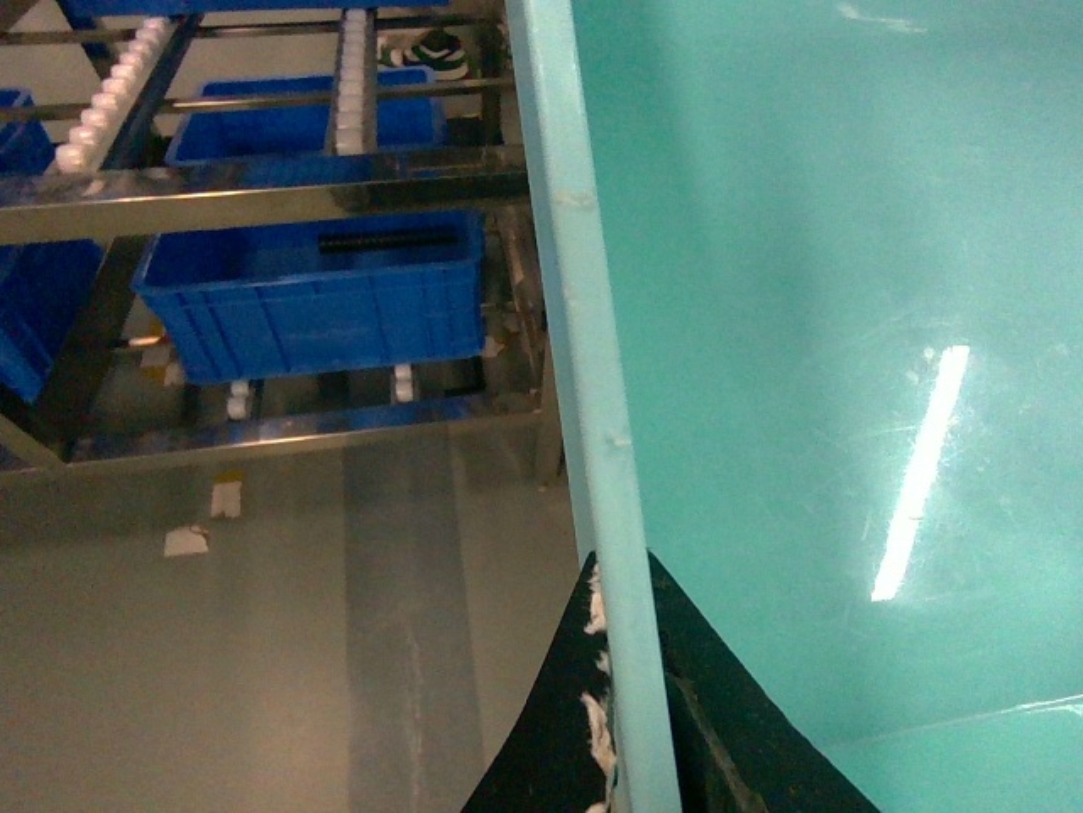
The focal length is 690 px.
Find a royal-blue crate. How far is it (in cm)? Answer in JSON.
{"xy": [254, 304], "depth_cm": 84.6}
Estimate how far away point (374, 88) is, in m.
0.70
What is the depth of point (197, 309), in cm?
83.9
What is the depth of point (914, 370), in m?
0.17
